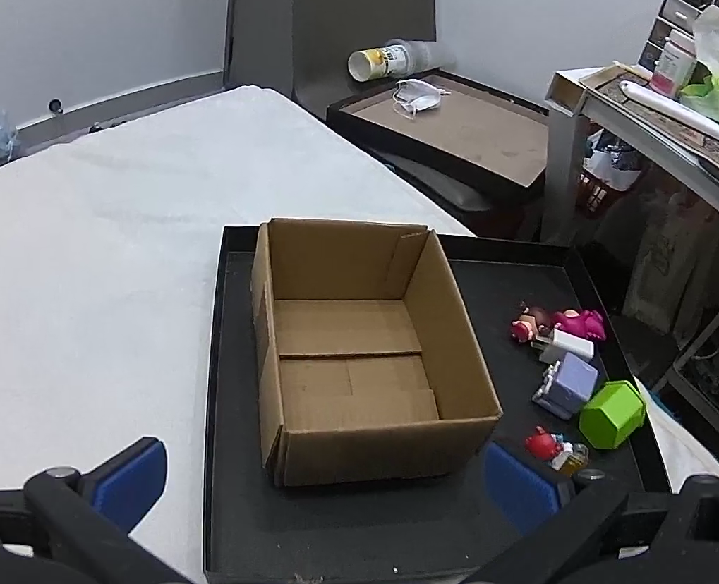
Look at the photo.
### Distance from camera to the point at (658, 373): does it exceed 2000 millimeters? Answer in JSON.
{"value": false}

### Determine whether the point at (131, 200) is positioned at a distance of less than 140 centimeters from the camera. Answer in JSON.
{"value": true}

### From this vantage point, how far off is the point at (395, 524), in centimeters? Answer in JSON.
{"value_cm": 38.1}

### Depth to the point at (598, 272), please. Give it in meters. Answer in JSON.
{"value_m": 0.979}

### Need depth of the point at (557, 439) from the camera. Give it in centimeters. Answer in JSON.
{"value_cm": 42.8}

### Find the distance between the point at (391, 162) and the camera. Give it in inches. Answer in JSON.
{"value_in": 31.6}

